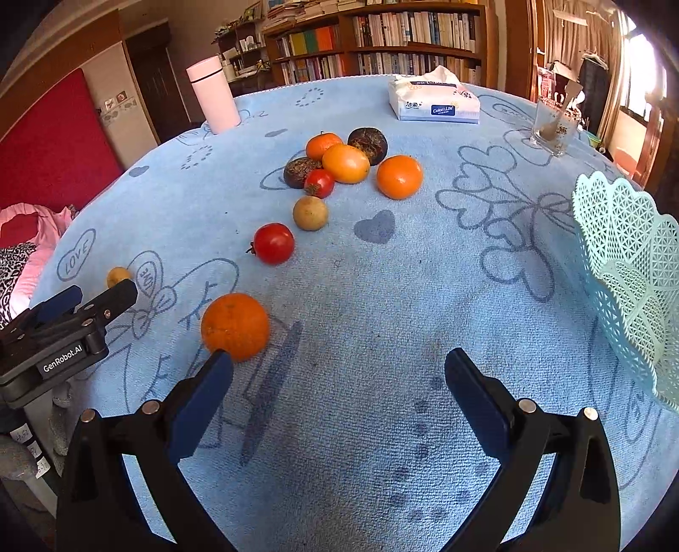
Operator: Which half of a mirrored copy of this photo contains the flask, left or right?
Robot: Right.
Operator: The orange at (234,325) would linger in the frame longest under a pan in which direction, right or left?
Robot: Left.
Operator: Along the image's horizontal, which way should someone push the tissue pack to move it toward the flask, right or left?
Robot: Left.
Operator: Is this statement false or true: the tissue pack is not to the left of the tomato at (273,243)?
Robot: True.
